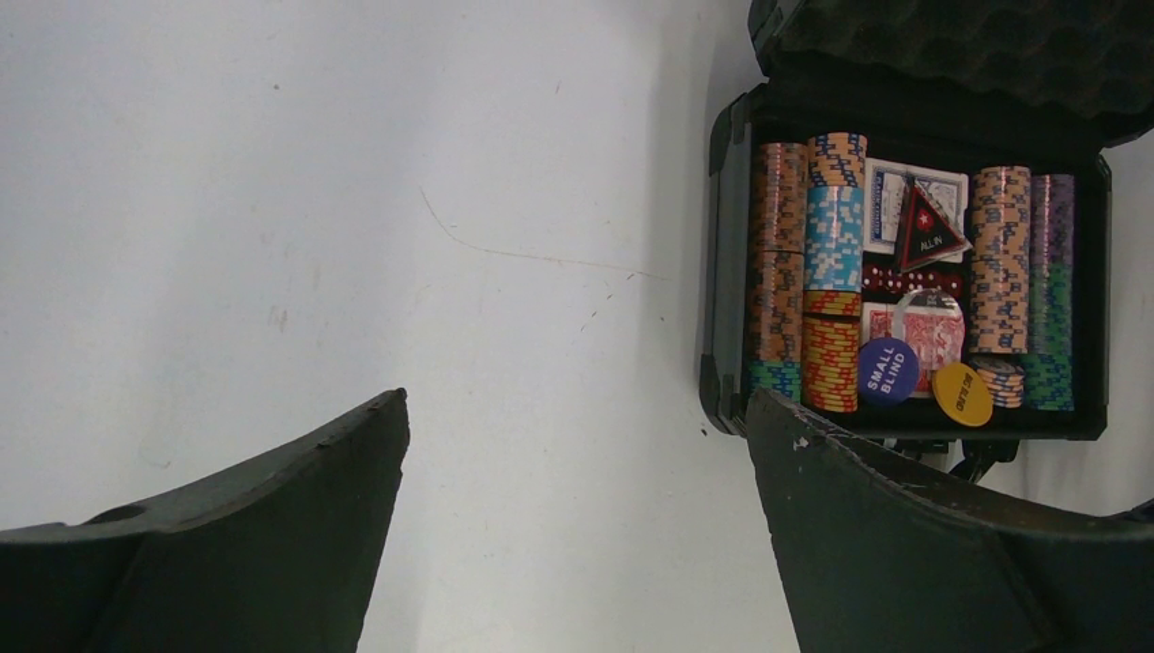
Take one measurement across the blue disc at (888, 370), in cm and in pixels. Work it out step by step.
True span ≈ 4.6 cm
Opposite edges: (888, 338), (888, 406)
Span in the image = 406 - 338 = 68 px
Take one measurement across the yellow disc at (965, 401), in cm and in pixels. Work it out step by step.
True span ≈ 4.4 cm
Opposite edges: (948, 366), (978, 426)
Span in the image = √((978 - 948)² + (426 - 366)²) = 67 px
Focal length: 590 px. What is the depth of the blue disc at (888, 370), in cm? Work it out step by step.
Distance = focal length × true span / span in the image = 590 × 4.6 / 68 = 39.9 cm
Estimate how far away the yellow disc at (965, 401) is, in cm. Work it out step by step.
Distance = focal length × true span / span in the image = 590 × 4.4 / 67 = 38.7 cm
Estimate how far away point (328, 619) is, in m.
0.10
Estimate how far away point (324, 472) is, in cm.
10.0
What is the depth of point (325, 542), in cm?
10.1
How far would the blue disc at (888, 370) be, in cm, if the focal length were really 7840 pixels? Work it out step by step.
Distance = focal length × true span / span in the image = 7840 × 4.6 / 68 = 530.4 cm
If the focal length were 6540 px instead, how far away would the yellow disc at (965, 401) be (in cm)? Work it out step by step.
Distance = focal length × true span / span in the image = 6540 × 4.4 / 67 = 429.5 cm
